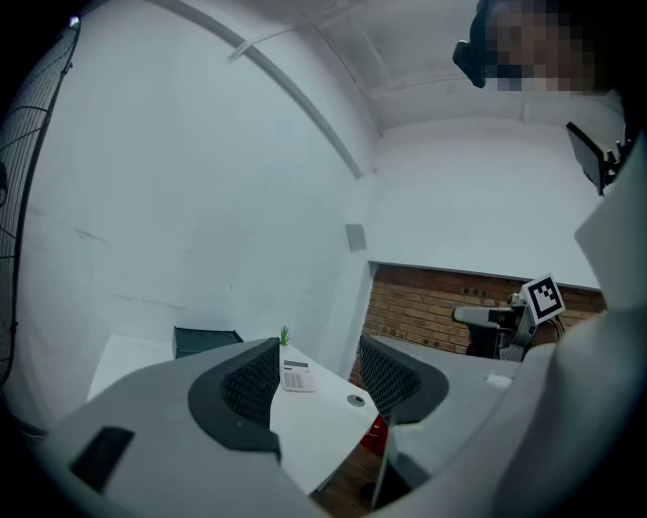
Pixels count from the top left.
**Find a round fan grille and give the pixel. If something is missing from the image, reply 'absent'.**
absent

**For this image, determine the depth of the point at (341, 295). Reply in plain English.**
The camera depth at the point at (341, 295) is 123.9 cm.

